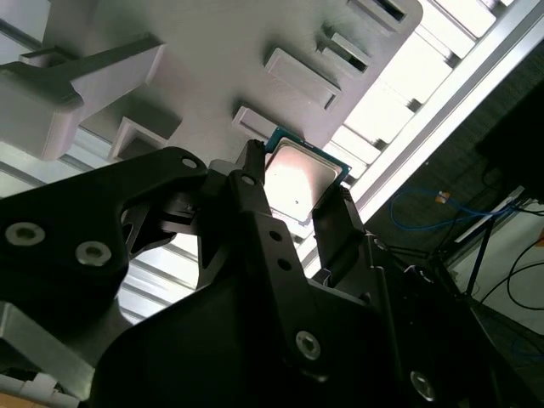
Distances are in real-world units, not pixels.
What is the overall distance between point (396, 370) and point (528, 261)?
1.535 m

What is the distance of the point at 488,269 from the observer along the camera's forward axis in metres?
1.285

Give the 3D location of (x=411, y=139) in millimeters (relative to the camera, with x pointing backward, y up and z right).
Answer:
(-279, 52, 117)

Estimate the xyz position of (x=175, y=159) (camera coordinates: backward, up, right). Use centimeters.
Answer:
(-10.7, 1.4, -3.1)

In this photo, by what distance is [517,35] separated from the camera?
0.237 m

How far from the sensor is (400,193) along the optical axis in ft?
4.214

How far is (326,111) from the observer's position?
26.1cm

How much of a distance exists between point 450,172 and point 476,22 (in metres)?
1.125

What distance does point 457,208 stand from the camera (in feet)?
4.290

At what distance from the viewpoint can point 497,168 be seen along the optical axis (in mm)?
1195

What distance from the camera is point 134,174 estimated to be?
0.092m

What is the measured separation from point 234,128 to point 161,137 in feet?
0.197

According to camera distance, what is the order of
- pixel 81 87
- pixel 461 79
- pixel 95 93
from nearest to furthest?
1. pixel 81 87
2. pixel 95 93
3. pixel 461 79

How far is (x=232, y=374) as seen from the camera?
6.0cm

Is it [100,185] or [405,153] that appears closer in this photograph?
[100,185]

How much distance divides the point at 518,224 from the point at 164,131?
1.330 meters

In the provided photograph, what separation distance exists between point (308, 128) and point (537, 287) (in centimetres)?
154.4

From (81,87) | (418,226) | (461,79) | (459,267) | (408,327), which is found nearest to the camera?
(408,327)

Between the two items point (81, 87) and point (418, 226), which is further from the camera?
point (418, 226)

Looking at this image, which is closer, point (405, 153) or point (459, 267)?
point (405, 153)

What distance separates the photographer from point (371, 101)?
262 millimetres

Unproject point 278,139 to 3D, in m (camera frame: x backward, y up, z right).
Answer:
(-0.139, 0.026, 0.003)

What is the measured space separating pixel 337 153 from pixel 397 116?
5.6cm
